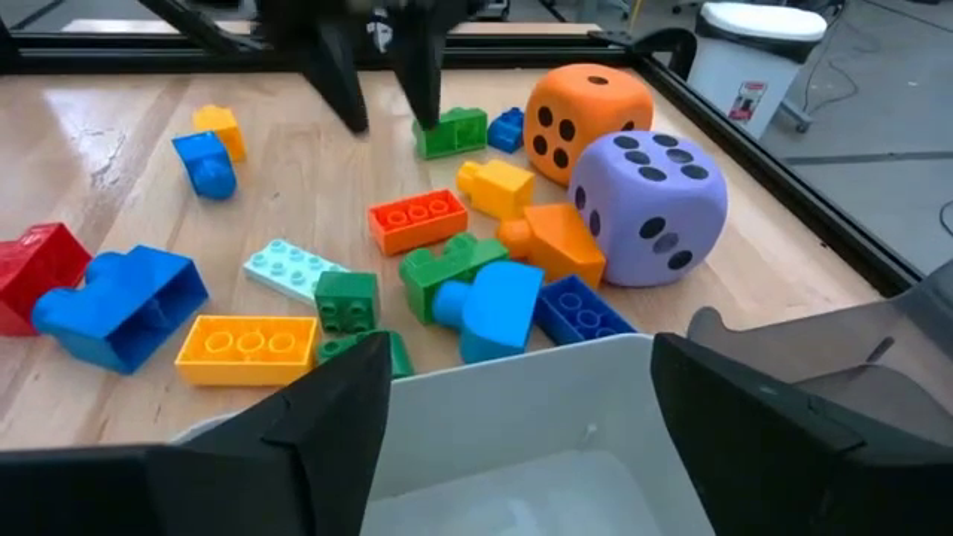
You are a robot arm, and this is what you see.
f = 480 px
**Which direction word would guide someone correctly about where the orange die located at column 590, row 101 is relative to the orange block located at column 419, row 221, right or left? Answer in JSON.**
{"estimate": "right"}

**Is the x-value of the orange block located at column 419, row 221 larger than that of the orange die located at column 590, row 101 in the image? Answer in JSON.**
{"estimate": "no"}

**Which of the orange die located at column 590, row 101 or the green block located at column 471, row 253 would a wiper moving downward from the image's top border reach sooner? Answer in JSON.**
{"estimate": "the orange die"}

